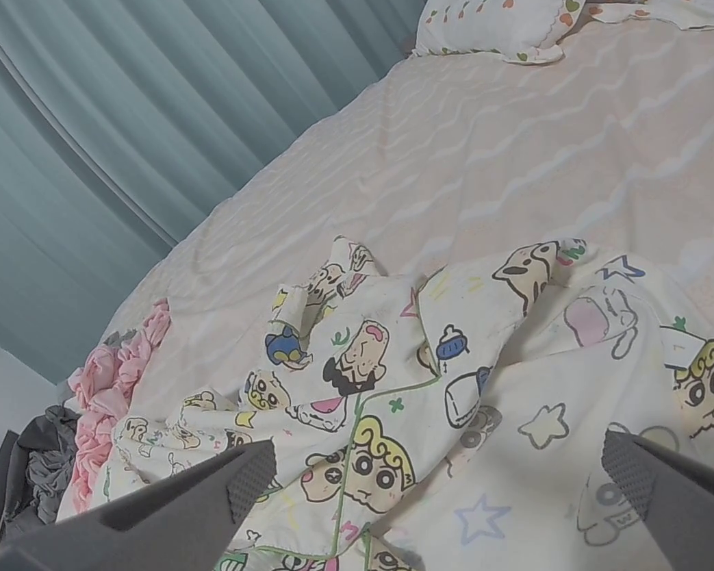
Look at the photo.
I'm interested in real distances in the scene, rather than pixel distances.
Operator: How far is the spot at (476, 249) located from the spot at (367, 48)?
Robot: 1.39 metres
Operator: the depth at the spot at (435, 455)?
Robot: 0.16 metres
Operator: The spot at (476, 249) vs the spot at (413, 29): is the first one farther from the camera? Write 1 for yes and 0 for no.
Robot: 0
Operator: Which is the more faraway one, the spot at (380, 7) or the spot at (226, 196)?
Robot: The spot at (226, 196)
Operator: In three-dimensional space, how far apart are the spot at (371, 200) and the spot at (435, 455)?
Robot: 0.32 metres
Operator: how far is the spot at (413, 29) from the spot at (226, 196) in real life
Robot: 1.08 metres
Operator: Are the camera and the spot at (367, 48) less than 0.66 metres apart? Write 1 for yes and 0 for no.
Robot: 0
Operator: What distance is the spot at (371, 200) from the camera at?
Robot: 0.42 metres
